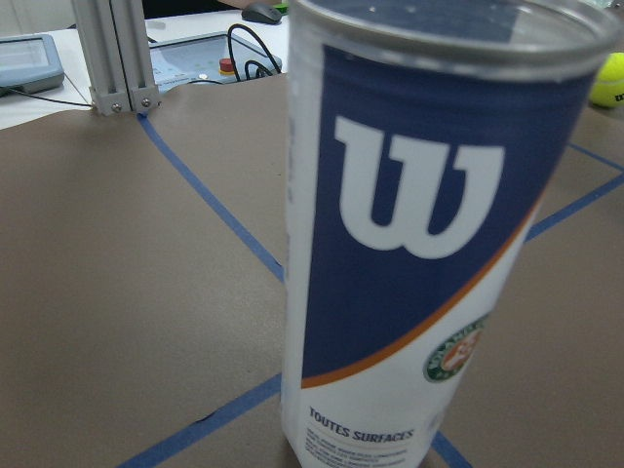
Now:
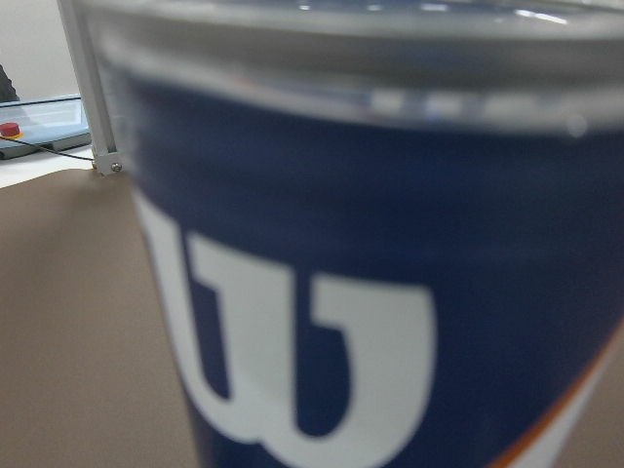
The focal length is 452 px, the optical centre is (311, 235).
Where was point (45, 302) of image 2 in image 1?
[86, 227]
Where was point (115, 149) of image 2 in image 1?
[115, 90]
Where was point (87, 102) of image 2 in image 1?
[89, 45]
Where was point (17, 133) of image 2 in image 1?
out of view
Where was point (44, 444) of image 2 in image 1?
[124, 330]
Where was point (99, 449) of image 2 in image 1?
[171, 331]
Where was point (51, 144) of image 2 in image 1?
[22, 87]
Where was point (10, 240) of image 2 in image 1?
[33, 175]
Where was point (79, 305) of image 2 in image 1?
[118, 228]
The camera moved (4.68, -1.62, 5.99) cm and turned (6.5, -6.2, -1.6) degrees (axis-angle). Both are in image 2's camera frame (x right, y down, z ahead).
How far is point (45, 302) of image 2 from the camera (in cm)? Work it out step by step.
Match in image 1: (86, 227)
Lens distortion: small
Corrected for the turn = (86, 227) rotated by (-6.5, 6.2, 1.6) degrees = (143, 272)
Disparity in x = 143 - 45 = 98 px
Pixels from centre = 143 - 311 = -168 px
Depth = (focal length × move right - pixels from centre × move ahead) / disparity = (452 × 4.68 - (-168) × 5.99) / 98 = (2115.36 - (-1006.32)) / 98 = 3121.68 / 98 = 31.9 cm
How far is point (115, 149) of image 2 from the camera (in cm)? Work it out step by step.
Match in image 1: (115, 90)
Lens distortion: small
Corrected for the turn = (115, 90) rotated by (-6.5, 6.2, 1.6) degrees = (179, 145)
Disparity in x = 179 - 115 = 64 px
Pixels from centre = 179 - 311 = -132 px
Depth = (focal length × move right - pixels from centre × move ahead) / disparity = (452 × 4.68 - (-132) × 5.99) / 64 = (2115.36 - (-790.68)) / 64 = 2906.04 / 64 = 45.4 cm
